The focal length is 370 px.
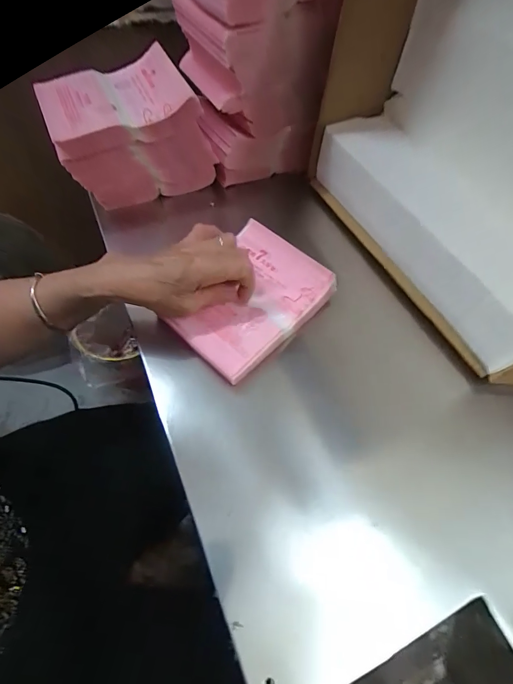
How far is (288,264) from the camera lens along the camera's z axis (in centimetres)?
41.5

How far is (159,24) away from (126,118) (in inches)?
11.73

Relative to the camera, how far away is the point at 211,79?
45.4 cm

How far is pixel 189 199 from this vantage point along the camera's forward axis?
50.7 centimetres

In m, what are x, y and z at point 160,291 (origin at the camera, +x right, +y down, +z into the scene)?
(-0.085, -0.045, 0.326)

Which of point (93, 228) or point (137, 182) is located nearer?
point (137, 182)

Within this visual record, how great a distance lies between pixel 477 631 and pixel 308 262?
41.6cm

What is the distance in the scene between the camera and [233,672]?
16.39 inches

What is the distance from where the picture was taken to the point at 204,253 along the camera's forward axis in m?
0.34

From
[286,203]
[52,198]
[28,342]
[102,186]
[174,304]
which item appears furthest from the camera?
[28,342]

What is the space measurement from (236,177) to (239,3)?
0.602 feet

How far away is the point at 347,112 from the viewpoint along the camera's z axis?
457mm

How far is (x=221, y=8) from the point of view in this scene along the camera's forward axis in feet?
1.12

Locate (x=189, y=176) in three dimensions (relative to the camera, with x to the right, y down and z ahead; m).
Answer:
(-0.088, -0.216, 0.479)

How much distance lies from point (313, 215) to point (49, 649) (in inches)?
23.77

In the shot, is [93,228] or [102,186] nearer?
[102,186]

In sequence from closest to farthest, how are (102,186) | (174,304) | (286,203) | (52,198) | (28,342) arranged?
(174,304)
(102,186)
(286,203)
(52,198)
(28,342)

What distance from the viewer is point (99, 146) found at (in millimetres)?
396

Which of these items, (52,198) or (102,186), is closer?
(102,186)

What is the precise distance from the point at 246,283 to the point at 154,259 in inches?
3.46

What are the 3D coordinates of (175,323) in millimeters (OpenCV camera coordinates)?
(-81, -19, 366)

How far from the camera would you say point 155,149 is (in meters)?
0.42

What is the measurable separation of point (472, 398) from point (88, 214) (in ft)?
2.80
